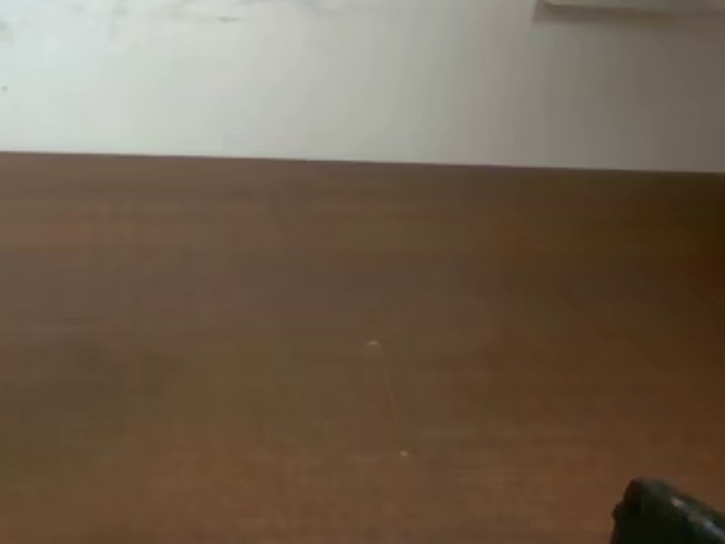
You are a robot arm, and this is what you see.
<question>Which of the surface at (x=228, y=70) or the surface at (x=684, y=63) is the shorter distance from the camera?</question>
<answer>The surface at (x=228, y=70)</answer>
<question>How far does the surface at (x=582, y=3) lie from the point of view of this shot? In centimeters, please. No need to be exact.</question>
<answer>Around 65 cm</answer>
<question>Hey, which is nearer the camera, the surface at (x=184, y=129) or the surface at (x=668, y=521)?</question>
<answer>The surface at (x=668, y=521)</answer>
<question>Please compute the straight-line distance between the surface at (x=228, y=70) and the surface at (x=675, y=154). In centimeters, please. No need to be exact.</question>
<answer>Around 43 cm</answer>
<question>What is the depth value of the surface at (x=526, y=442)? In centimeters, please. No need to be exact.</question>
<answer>Around 38 cm</answer>
